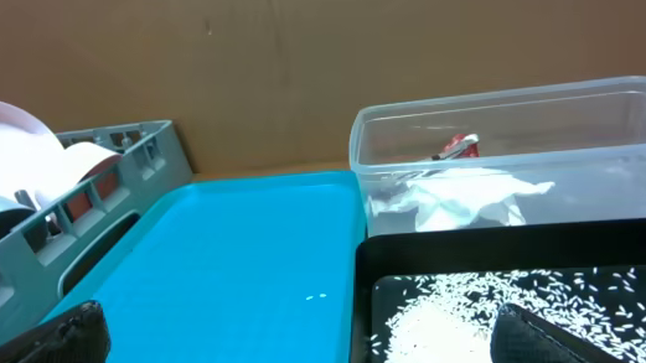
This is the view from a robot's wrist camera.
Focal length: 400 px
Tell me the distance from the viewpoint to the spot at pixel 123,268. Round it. I'd estimate 18 in.
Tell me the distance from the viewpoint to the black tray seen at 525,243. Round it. I'd estimate 14 in.
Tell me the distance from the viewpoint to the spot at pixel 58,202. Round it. I'd estimate 16 in.
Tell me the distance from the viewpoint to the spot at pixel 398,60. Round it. I'd estimate 22 in.
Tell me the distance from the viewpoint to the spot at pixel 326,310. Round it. I'd estimate 14 in.
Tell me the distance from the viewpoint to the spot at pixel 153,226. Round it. I'd estimate 21 in.
